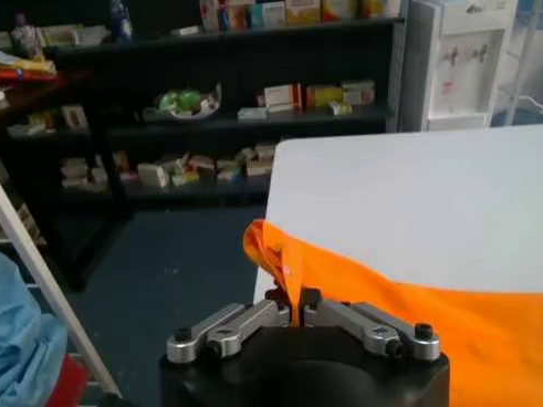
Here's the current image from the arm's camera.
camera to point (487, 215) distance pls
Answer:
40.6 centimetres
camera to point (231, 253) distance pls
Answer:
165.4 centimetres
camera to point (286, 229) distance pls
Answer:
42.5 centimetres
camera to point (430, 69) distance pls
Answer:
140.2 centimetres
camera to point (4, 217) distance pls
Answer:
66.9 centimetres
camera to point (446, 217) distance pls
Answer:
41.0 centimetres
